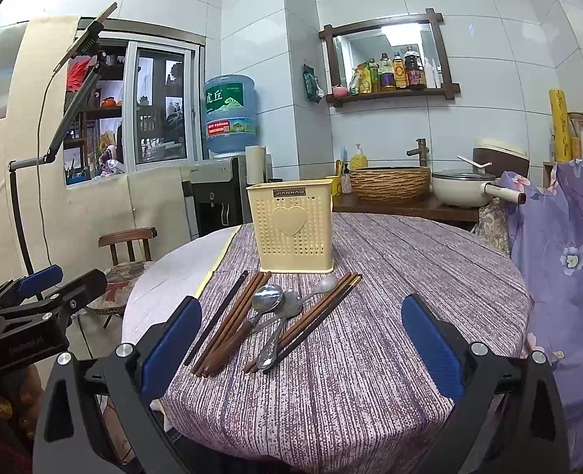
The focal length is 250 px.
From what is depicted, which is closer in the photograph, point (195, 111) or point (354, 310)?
point (354, 310)

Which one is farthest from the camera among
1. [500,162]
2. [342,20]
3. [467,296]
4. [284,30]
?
[342,20]

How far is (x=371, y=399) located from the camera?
0.558ft

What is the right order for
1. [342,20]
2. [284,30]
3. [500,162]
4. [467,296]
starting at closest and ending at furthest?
[467,296] → [500,162] → [284,30] → [342,20]

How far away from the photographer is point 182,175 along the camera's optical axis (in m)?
1.162

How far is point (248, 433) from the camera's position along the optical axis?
14.8cm

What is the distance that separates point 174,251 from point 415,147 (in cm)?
124.0

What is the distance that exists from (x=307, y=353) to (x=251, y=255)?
1.083 ft

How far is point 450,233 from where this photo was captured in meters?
0.541

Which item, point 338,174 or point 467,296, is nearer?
point 467,296

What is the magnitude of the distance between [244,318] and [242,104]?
102.9cm

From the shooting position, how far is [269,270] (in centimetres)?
44.8

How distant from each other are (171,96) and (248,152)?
633 millimetres

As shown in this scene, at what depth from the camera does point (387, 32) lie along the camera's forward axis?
3.276 feet

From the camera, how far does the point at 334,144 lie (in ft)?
4.653

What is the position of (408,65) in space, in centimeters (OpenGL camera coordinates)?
(59.4, 87.3, -95.2)

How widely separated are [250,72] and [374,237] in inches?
44.26

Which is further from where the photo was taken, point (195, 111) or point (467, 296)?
point (195, 111)

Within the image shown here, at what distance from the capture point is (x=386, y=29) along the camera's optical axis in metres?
0.993

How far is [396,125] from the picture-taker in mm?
1183

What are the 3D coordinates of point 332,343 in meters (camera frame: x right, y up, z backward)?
(0.044, -0.116, -0.252)

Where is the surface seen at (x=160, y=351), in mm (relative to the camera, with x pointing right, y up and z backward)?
(-45, -40, -71)

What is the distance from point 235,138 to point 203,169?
0.679 ft
